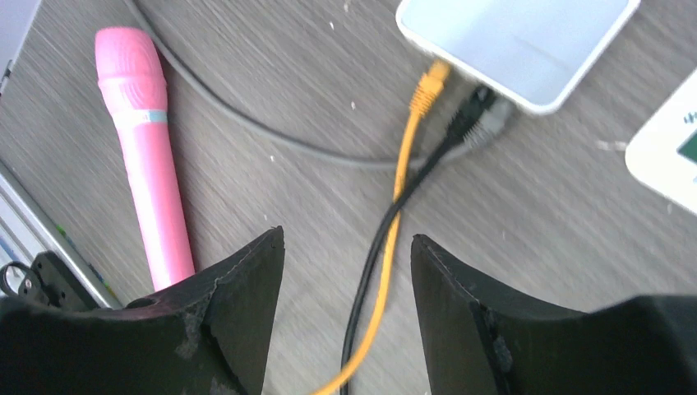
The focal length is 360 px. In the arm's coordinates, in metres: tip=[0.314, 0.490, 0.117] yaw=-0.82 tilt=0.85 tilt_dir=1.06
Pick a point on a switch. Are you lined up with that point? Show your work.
Switch: at (514, 41)
Spot straight below the gripper: (391, 213)
Error right in the picture ≈ 0.070 m
Error up in the picture ≈ 0.097 m
Picture right, in the arm's axes = (cos(yaw), sin(yaw)) = (cos(-0.82), sin(-0.82)) = (0.682, -0.731)
Picture up, in the arm's axes = (-sin(yaw), cos(yaw)) = (0.731, 0.682)
Move = error right * picture right + error up * picture up = 0.070 * (0.682, -0.731) + 0.097 * (0.731, 0.682) = (0.119, 0.015) m
Target = tip + move = (0.314, 0.490) + (0.119, 0.015) = (0.433, 0.505) m
Length of the move = sqrt(0.119^2 + 0.015^2) = 0.120 m
Lined up (within 0.02 m)? 0.120 >= 0.02, so no
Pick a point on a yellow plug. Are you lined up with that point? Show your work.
Yellow plug: at (428, 87)
Spot straight below the gripper: (391, 213)
Error right in the picture ≈ 0.024 m
Error up in the picture ≈ 0.077 m
Picture right, in the arm's axes = (cos(yaw), sin(yaw)) = (cos(-0.82), sin(-0.82)) = (0.682, -0.731)
Picture up, in the arm's axes = (-sin(yaw), cos(yaw)) = (0.731, 0.682)
Move = error right * picture right + error up * picture up = 0.024 * (0.682, -0.731) + 0.077 * (0.731, 0.682) = (0.073, 0.035) m
Target = tip + move = (0.314, 0.490) + (0.073, 0.035) = (0.387, 0.525) m
Length of the move = sqrt(0.073^2 + 0.035^2) = 0.081 m
Lined up (within 0.02 m)? 0.081 >= 0.02, so no
